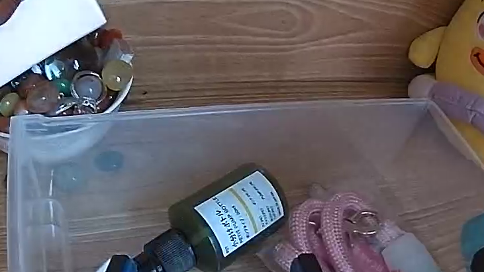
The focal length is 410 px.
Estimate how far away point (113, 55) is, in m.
0.233
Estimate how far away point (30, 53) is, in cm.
18.9
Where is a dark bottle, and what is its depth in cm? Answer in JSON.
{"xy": [240, 208], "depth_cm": 19.5}
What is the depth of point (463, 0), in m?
0.339
